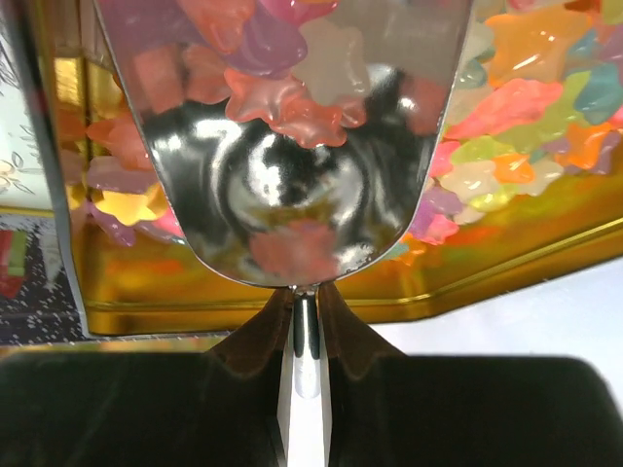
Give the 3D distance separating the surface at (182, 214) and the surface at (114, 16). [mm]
About 41 mm.
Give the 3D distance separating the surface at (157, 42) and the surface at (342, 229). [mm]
About 57 mm.
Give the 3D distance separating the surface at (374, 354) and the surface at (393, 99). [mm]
About 53 mm.
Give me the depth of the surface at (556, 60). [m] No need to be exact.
About 0.09 m.
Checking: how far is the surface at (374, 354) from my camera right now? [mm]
About 78 mm.
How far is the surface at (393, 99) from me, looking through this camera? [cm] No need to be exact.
About 8 cm.
